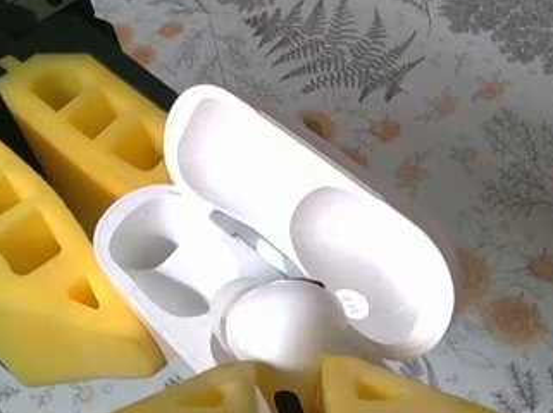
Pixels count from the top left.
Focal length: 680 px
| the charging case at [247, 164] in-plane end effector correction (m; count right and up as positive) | [-0.007, 0.020] |
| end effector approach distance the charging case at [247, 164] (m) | 0.031 |
